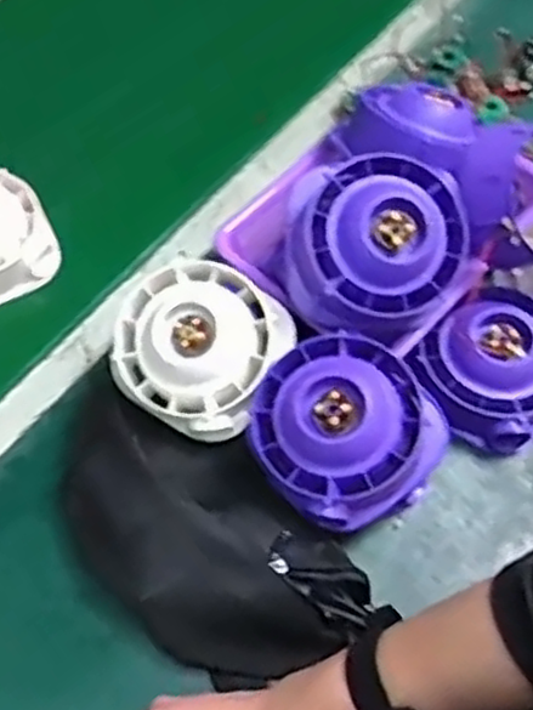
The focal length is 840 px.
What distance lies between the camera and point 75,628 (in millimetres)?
660

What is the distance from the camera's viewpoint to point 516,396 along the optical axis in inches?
28.49

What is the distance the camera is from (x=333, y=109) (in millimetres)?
923

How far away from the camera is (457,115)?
2.459 ft

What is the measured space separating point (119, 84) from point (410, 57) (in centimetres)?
40.0

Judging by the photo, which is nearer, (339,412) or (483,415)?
(339,412)

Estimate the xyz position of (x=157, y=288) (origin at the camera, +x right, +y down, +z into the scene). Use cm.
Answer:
(-9.1, -5.5, 69.0)

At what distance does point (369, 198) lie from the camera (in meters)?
0.657

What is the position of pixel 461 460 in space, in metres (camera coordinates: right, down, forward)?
(0.162, 0.089, 0.742)

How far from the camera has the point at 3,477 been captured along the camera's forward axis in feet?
2.311

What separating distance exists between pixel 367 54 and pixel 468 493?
47.9cm

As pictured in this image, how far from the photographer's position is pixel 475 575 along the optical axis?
70.3 cm

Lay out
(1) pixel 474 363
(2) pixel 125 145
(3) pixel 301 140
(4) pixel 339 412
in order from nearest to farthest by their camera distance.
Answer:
(4) pixel 339 412 → (1) pixel 474 363 → (3) pixel 301 140 → (2) pixel 125 145

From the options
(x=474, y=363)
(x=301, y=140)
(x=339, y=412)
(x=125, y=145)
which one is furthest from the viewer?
(x=125, y=145)

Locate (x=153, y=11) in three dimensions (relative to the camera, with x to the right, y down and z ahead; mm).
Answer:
(-145, -439, 1058)

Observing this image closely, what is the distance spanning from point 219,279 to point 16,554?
28.2 cm

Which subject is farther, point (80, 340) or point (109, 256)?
point (109, 256)

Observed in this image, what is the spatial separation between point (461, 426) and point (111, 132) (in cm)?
64.7

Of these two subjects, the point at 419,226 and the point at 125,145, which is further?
the point at 125,145

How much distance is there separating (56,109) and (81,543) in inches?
26.71

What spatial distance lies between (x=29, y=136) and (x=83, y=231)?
0.151 m

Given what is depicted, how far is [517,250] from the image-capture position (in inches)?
27.62

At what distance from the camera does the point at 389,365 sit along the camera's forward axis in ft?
2.157
